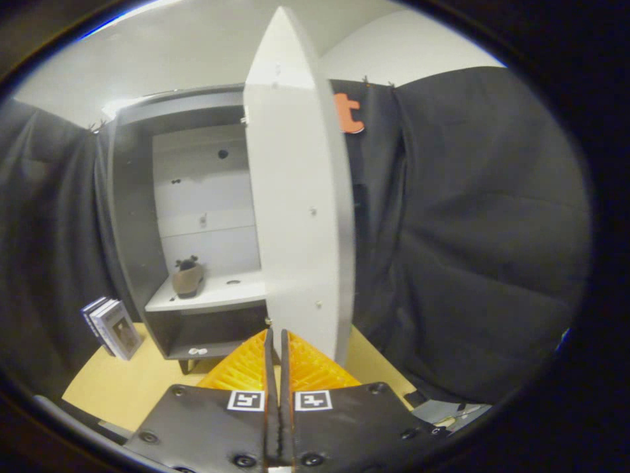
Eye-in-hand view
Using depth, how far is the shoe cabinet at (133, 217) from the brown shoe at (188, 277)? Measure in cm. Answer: 10.1 centimetres
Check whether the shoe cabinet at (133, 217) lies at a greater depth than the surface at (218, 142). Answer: No
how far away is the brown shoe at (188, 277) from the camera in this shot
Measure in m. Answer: 0.196 metres
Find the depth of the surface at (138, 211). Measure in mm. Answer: 187 millimetres
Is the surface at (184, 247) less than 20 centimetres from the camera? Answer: No
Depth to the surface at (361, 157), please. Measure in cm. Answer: 38.4 centimetres
